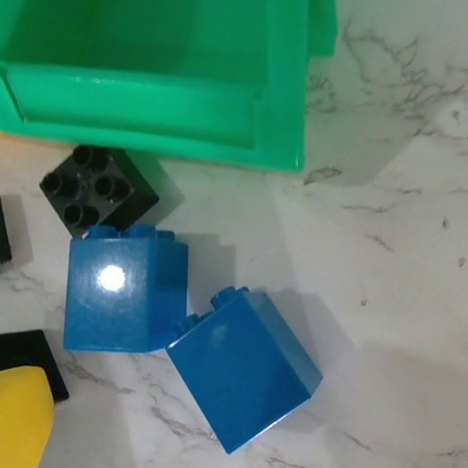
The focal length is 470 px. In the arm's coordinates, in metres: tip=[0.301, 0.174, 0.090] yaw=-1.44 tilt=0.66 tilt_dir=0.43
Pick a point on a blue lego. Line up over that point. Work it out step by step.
Blue lego: at (246, 370)
Spot straight below the gripper: (327, 357)
Offset right in the image ≈ -0.022 m
Offset up in the image ≈ -0.001 m
Image right, in the arm's axes = (cos(yaw), sin(yaw)) = (cos(-1.44), sin(-1.44)) = (0.130, -0.991)
Image up, in the arm's axes = (-sin(yaw), cos(yaw)) = (0.991, 0.130)
Move = offset right · image right + offset up · image up = -0.022 · (0.130, -0.991) + (-0.001) · (0.991, 0.130) = (-0.004, 0.022) m
Target = tip + move = (0.301, 0.174) + (-0.004, 0.022) = (0.297, 0.196) m
Length of the move = √((-0.004)² + 0.022²) = 0.022 m
Lined up before the move (within 0.02 m)? 0.022 ≥ 0.02, so no
